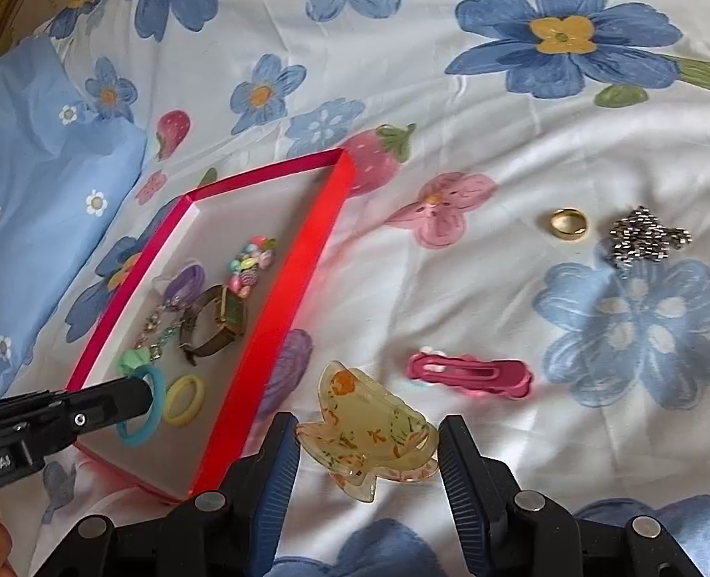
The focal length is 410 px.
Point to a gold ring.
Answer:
(568, 225)

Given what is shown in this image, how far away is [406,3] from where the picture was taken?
1.434 feet

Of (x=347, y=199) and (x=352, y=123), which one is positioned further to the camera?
(x=352, y=123)

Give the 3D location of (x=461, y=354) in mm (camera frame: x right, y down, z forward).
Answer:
(53, 32, 197)

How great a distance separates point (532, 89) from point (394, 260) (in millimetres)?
234

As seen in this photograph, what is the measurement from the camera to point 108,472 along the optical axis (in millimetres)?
232

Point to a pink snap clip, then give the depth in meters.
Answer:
[467, 375], 0.180 meters

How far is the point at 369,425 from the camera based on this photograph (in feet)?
0.375

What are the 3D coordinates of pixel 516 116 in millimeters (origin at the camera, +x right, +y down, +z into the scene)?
(137, -150, 312)

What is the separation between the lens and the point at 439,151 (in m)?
0.332

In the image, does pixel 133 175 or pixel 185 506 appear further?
pixel 133 175

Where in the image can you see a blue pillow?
(5, 208)

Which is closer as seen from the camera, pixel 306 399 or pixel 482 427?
pixel 482 427

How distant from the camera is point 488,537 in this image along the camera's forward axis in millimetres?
66

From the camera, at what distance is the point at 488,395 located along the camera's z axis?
17.2cm

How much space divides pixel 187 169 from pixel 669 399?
2.219ft

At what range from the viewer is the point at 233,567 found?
2.41 inches

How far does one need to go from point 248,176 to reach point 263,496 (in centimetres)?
35.3

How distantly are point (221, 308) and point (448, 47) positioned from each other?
416 mm

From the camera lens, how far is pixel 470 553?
72 millimetres
